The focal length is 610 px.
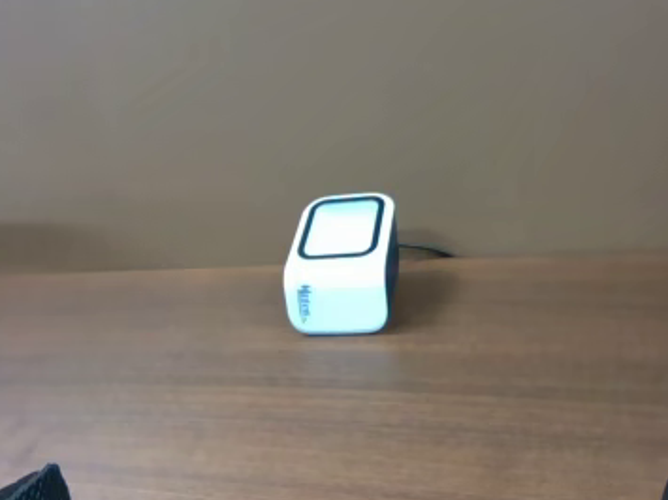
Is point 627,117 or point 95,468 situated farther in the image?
point 627,117

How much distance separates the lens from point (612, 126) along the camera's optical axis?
54.7cm

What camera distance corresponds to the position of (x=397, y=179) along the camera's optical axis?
62.7 cm

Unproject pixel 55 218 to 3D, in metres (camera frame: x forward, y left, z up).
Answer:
(0.776, 0.345, 0.038)

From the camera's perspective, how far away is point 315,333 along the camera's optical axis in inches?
21.11

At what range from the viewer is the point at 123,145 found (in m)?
0.71

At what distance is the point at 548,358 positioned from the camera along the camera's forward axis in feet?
1.46

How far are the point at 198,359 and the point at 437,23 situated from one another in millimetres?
368

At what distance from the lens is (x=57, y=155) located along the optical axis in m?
0.74

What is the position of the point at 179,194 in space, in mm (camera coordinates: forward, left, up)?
(710, 175, 63)

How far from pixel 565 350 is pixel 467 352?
0.07 m

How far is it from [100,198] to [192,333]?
259 mm

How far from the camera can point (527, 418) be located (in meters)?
0.39

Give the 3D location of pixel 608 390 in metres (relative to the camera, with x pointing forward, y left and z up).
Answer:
(0.397, -0.185, -0.094)

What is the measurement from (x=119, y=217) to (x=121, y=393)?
0.30 meters

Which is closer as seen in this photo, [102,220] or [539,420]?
[539,420]

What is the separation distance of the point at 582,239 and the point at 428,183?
0.16m

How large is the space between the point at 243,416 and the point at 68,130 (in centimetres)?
44.5

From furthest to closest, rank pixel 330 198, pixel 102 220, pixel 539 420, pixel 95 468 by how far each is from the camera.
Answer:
1. pixel 102 220
2. pixel 330 198
3. pixel 95 468
4. pixel 539 420

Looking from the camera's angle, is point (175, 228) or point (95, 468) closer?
point (95, 468)

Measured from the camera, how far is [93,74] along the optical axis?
680mm

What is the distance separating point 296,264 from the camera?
53.4cm

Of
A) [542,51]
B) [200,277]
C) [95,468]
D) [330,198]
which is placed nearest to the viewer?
[95,468]
